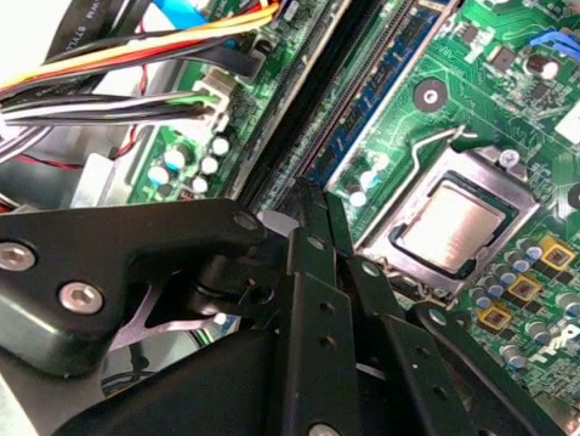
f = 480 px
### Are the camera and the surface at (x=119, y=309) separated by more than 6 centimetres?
Yes.

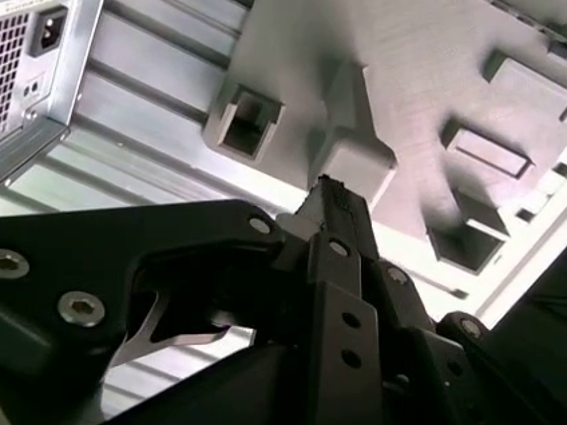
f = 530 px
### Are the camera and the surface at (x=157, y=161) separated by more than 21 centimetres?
Yes.

